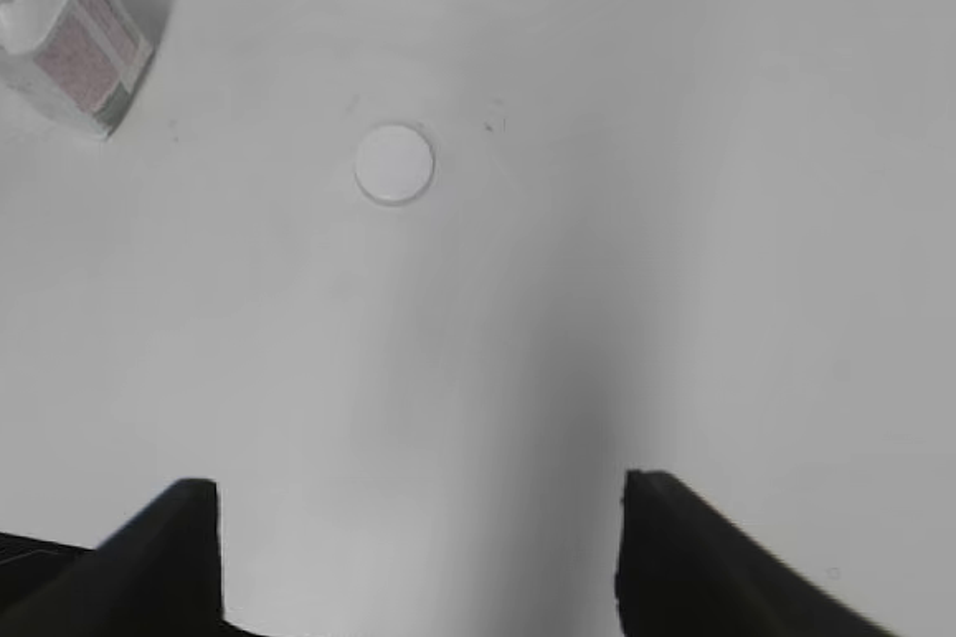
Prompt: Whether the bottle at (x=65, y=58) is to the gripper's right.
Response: no

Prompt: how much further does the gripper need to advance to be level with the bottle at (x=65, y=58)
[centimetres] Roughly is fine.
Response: 26 cm from the fingertips.

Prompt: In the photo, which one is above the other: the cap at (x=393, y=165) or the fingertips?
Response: The cap at (x=393, y=165) appears above the fingertips in the photo.

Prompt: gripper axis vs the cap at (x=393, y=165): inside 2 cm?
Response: yes

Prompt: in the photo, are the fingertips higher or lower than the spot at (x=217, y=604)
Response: In the photo, the fingertips appear higher than the spot at (x=217, y=604).

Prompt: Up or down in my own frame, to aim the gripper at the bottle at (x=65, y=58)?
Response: Go up.

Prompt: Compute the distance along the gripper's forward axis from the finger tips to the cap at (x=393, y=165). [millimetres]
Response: 309 mm.

